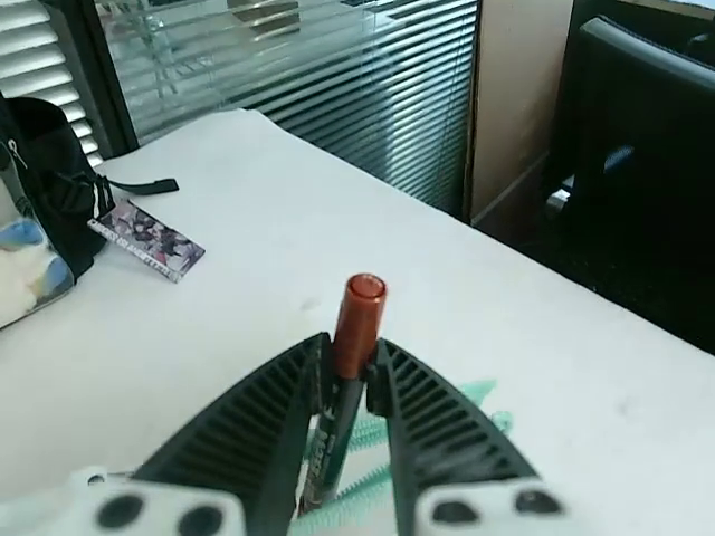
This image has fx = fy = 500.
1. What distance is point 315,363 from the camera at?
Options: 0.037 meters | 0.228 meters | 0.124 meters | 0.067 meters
0.124 meters
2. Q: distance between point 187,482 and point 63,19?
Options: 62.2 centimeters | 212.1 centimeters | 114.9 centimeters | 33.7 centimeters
62.2 centimeters
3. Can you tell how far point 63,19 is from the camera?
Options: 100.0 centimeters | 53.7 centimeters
53.7 centimeters
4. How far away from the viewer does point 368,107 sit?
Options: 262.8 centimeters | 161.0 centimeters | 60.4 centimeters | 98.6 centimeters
98.6 centimeters
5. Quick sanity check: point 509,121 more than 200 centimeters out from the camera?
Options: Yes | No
No
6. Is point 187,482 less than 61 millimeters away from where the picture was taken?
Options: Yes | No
No
